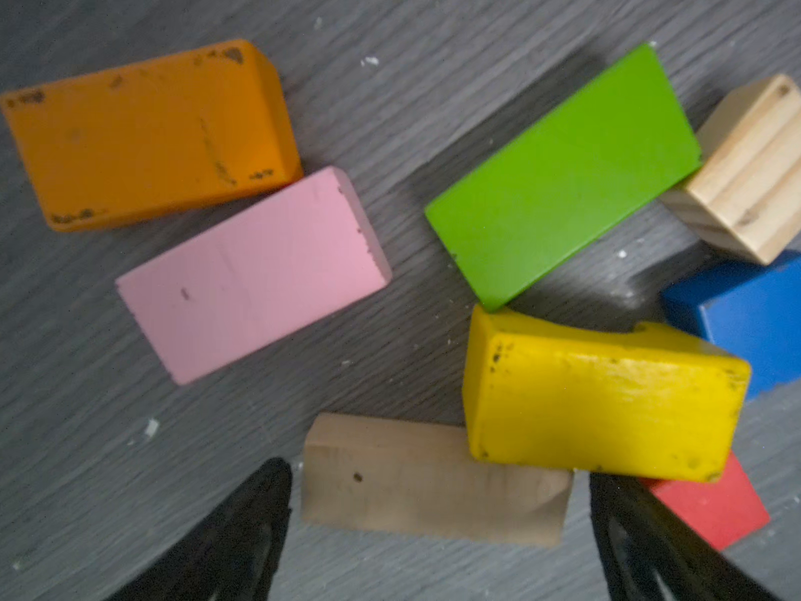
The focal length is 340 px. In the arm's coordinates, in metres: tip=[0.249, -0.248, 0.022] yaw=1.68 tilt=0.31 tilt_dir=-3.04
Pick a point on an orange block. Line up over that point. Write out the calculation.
Orange block: at (158, 136)
Going straight down, the gripper lands at: (432, 481)
Gap right in the picture ≈ -0.062 m
Gap up in the picture ≈ 0.085 m
Picture right, in the arm's axes = (cos(yaw), sin(yaw)) = (cos(1.68), sin(1.68)) = (-0.109, 0.994)
Picture up, in the arm's axes = (-sin(yaw), cos(yaw)) = (-0.994, -0.109)
Move = gap right × picture right + gap up × picture up = -0.062 × (-0.109, 0.994) + 0.085 × (-0.994, -0.109) = (-0.078, -0.071) m
Goal = tip + move = (0.249, -0.248) + (-0.078, -0.071) = (0.171, -0.319) m
Length of the move = √((-0.078)² + (-0.071)²) = 0.105 m
Lined up to begin with (within 0.02 m)? 0.105 ≥ 0.02, so no
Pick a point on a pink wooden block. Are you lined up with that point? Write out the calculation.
Pink wooden block: at (292, 259)
Going straight down, the gripper lands at: (432, 481)
Gap right in the picture ≈ -0.034 m
Gap up in the picture ≈ 0.059 m
Picture right, in the arm's axes = (cos(yaw), sin(yaw)) = (cos(1.68), sin(1.68)) = (-0.109, 0.994)
Picture up, in the arm's axes = (-sin(yaw), cos(yaw)) = (-0.994, -0.109)
Move = gap right × picture right + gap up × picture up = -0.034 × (-0.109, 0.994) + 0.059 × (-0.994, -0.109) = (-0.055, -0.040) m
Goal = tip + move = (0.249, -0.248) + (-0.055, -0.040) = (0.194, -0.288) m
Length of the move = √((-0.055)² + (-0.040)²) = 0.068 m
Lined up (within 0.02 m)? 0.068 ≥ 0.02, so no
